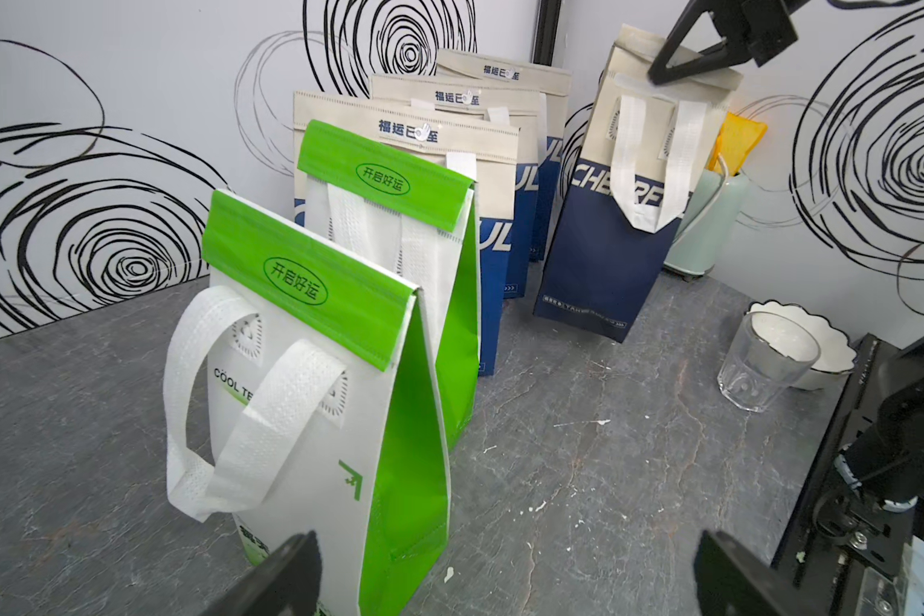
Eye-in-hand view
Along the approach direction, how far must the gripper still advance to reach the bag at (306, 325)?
about 90 mm
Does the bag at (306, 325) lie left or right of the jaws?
left
